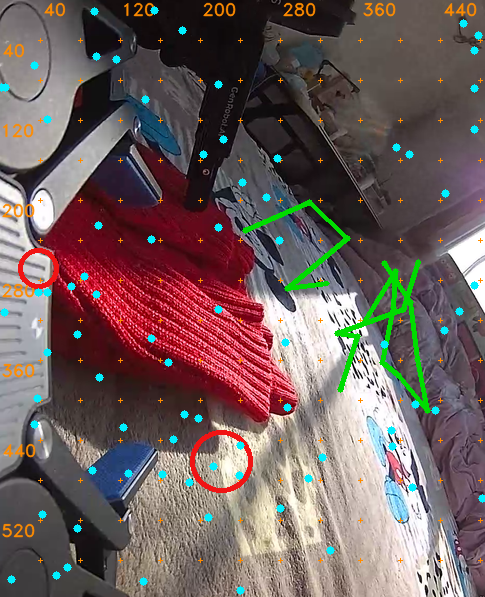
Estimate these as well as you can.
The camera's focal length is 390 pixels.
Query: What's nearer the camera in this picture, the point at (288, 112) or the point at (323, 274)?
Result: The point at (323, 274), I think.
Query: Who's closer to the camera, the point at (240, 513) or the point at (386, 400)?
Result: The point at (240, 513) is in front.
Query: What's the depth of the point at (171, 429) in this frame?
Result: It's roughly 20.6 cm from the lens.
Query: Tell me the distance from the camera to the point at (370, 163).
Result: It's 213.7 cm away.
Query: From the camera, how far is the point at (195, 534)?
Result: The camera is 17.4 cm from the point at (195, 534).
